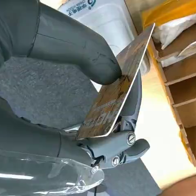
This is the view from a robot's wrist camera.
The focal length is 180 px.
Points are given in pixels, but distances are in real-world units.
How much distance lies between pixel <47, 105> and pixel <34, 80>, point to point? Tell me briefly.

Roughly 0.22 m.

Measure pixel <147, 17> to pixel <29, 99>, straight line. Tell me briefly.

About 1.26 m apart.

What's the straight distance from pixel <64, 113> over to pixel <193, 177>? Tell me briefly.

Around 1.08 m, point to point.

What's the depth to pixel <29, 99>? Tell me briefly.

Approximately 1.33 m.

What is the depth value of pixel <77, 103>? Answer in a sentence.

That's 1.31 m.

